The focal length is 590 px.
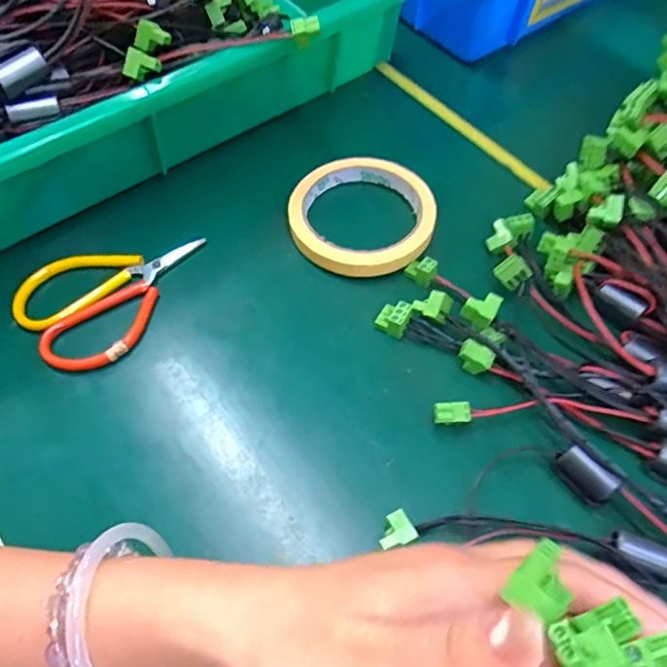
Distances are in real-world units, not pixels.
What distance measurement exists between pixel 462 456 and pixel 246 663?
0.178m

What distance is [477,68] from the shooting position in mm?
511

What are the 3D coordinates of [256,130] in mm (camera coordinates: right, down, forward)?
(-58, -151, 444)

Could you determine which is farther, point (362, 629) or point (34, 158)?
point (34, 158)

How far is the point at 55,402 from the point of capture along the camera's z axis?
1.078ft

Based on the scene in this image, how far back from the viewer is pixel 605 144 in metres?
0.389

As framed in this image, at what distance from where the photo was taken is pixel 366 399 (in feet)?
1.099

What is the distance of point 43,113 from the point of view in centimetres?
33.6

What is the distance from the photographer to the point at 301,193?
400mm

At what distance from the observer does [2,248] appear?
375mm

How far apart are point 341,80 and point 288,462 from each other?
308mm

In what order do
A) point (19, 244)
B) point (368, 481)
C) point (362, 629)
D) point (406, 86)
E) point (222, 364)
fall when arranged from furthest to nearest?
point (406, 86) > point (19, 244) > point (222, 364) > point (368, 481) > point (362, 629)

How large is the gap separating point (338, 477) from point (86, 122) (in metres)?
0.240

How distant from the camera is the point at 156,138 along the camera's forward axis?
0.377 metres

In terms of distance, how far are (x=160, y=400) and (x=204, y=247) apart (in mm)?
109

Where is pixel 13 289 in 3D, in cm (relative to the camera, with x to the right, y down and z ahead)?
(-19.5, -2.7, 36.2)

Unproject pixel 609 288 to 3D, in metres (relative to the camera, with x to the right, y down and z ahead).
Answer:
(0.166, -0.027, 0.359)

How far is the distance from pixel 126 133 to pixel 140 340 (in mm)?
124

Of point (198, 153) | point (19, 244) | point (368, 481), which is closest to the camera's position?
point (368, 481)

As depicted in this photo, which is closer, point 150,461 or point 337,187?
point 150,461

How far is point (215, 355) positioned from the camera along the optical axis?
1.134ft

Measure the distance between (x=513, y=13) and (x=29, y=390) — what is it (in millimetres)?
451

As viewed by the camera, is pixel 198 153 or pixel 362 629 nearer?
pixel 362 629
